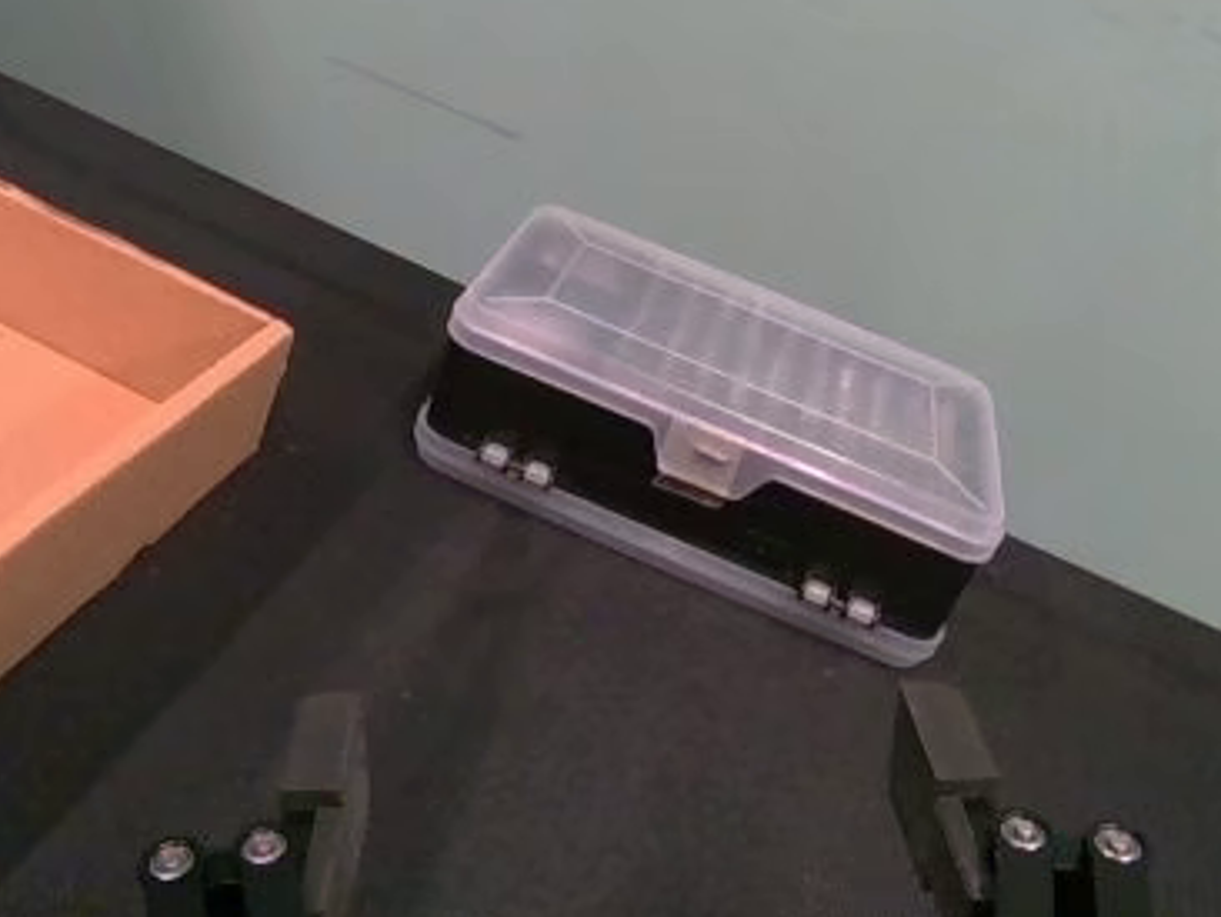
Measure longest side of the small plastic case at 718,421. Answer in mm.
153 mm
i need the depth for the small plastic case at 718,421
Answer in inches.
13.6 in
